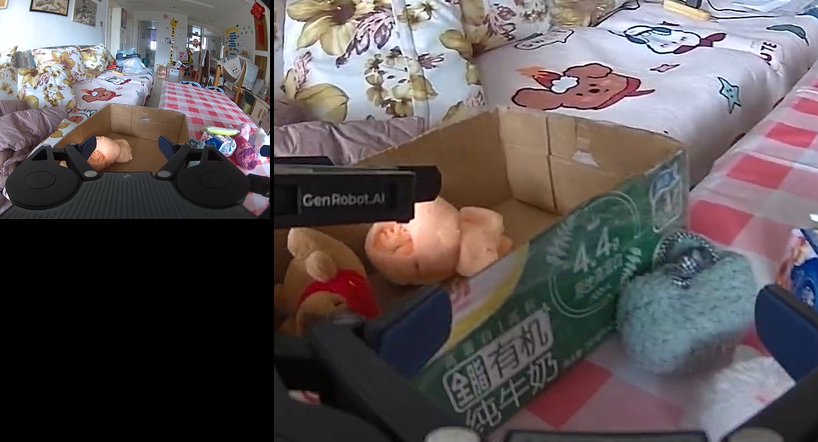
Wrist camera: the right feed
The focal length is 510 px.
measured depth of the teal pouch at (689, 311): 0.276 meters
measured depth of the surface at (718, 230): 0.415 meters
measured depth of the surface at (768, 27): 1.319 meters
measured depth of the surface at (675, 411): 0.275 meters
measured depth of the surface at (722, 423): 0.260 meters
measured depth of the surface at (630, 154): 0.369 meters
